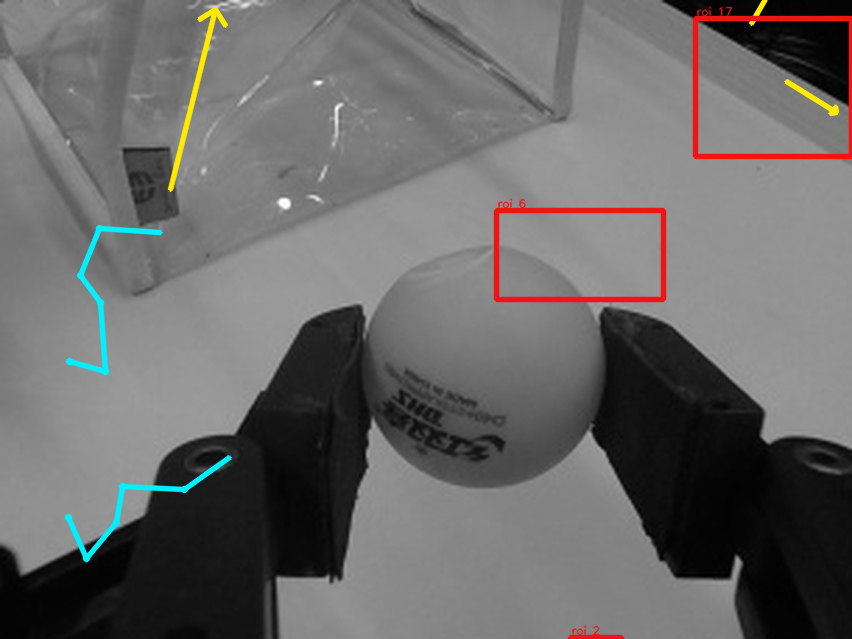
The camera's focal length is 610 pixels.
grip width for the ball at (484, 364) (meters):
0.033
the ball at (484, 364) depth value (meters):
0.073
